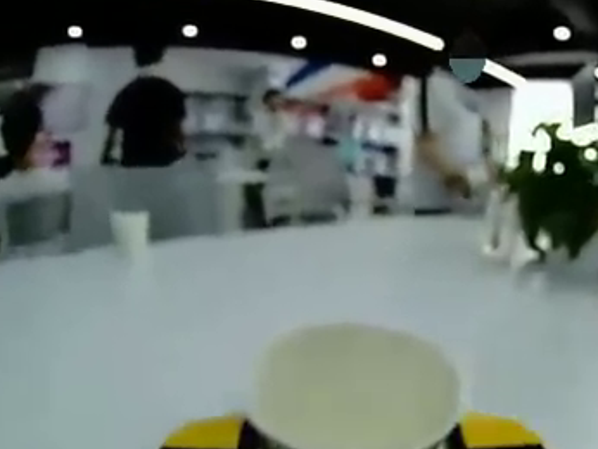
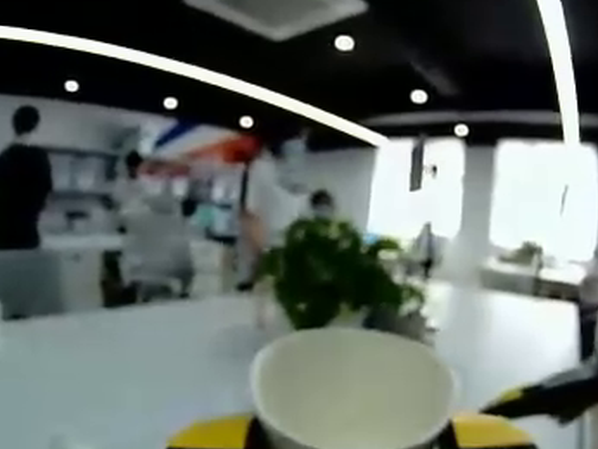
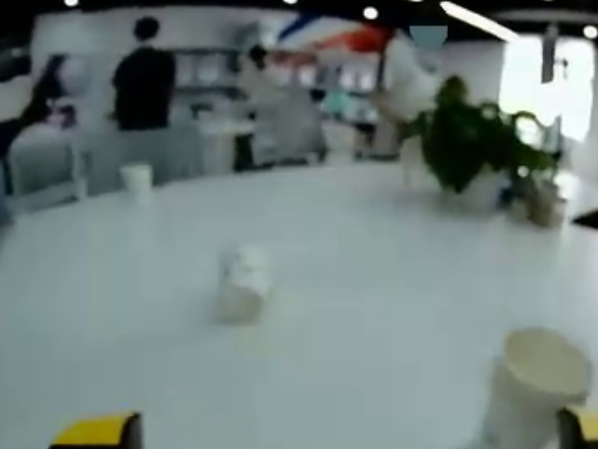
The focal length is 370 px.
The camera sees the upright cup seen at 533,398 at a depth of 0.164 meters.
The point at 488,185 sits 0.800 meters from the camera.
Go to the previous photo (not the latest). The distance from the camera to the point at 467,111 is 4.504 meters.
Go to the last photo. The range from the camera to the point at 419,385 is 0.309 meters.
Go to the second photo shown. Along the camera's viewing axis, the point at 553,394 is 0.264 meters out.
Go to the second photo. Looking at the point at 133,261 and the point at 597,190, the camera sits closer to the point at 133,261.
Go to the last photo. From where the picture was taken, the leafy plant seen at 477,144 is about 0.726 meters away.
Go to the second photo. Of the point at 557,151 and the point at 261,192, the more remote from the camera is the point at 557,151.
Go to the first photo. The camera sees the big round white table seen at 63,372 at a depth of 0.293 meters.
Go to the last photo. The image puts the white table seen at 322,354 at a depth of 0.360 meters.
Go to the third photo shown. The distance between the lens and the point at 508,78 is 5.009 meters.
